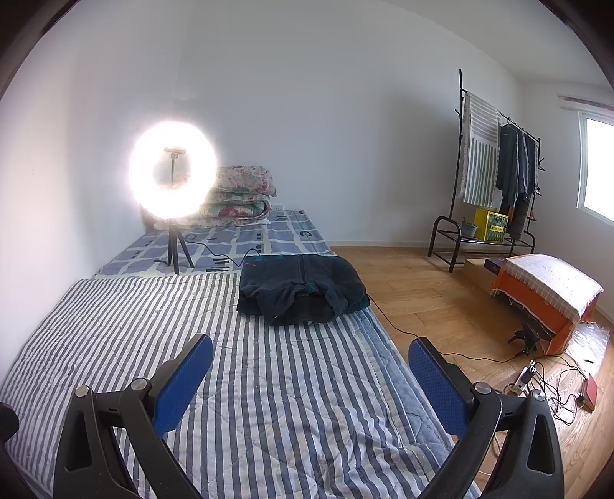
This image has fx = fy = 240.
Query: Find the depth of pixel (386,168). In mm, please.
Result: 1785 mm
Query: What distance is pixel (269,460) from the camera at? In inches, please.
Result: 8.8 in
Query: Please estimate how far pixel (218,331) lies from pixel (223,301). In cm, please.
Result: 11.5 cm
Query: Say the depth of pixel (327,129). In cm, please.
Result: 160.9 cm
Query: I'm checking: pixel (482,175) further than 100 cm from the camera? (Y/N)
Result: Y
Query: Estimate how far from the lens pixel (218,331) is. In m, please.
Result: 0.472 m
